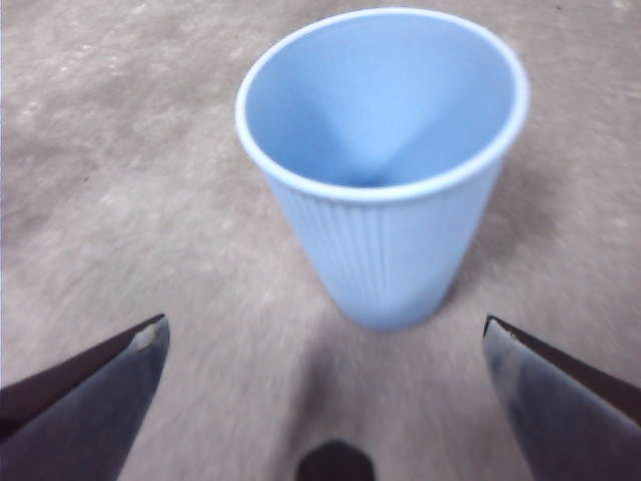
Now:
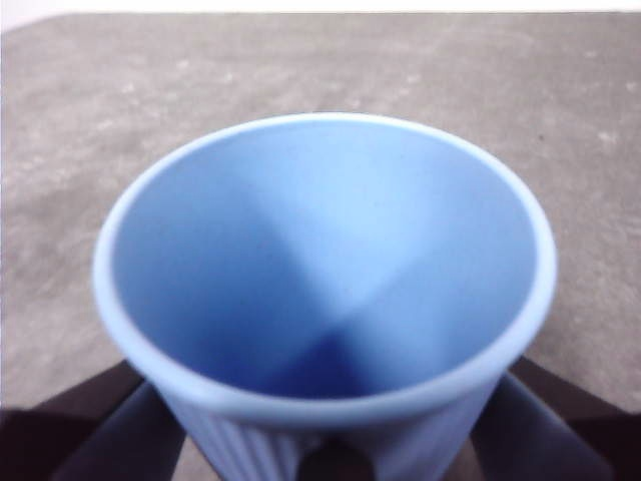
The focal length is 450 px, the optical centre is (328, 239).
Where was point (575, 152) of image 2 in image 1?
[590, 22]
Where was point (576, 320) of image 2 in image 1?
[574, 169]
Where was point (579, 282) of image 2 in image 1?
[580, 139]
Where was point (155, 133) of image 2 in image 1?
[190, 16]
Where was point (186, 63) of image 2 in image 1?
out of view
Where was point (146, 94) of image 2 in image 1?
out of view
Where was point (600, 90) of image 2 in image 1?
out of view
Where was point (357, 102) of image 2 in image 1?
out of view
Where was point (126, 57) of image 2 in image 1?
out of view
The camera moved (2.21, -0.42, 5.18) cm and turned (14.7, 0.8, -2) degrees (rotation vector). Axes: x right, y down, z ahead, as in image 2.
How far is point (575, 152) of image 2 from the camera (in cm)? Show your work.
Same point in image 1: (590, 22)
Lens distortion: small
With the camera's turn undone = (590, 22) rotated by (-14.7, -0.8, 2) degrees = (566, 160)
Parallax in x = 566 - 575 = -9 px, too small to triangulate
Estimated depth: about 28.1 cm
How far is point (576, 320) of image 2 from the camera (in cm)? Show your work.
Same point in image 1: (574, 169)
Lens distortion: small
With the camera's turn undone = (574, 169) rotated by (-14.7, -0.8, 2) degrees = (565, 294)
Parallax in y = 294 - 320 = -26 px
Pixels from centre = 294 - 239 = 55 px
Depth = (focal length * move down - pixels from centre * move ahead) / parallax = (450 * (-0.42) - 55 * 5.18) / (-26) = (-189 - 284.9) / (-26) = -473.9 / (-26) = 18.2 cm
